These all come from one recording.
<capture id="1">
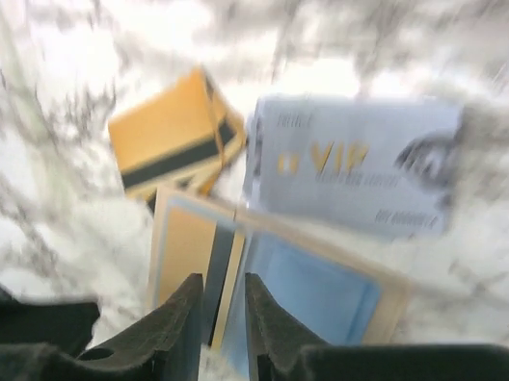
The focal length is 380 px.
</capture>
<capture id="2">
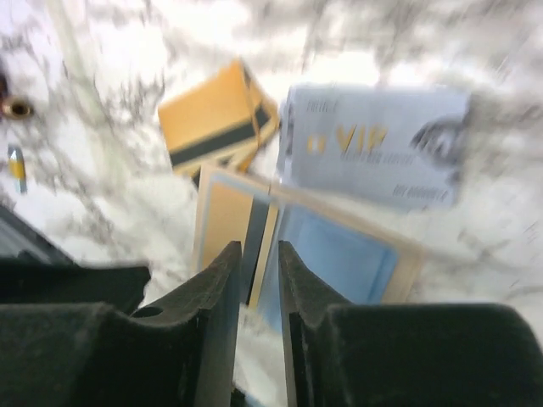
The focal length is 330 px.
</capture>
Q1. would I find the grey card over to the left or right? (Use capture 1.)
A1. Right.

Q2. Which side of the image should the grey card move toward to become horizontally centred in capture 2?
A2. Left.

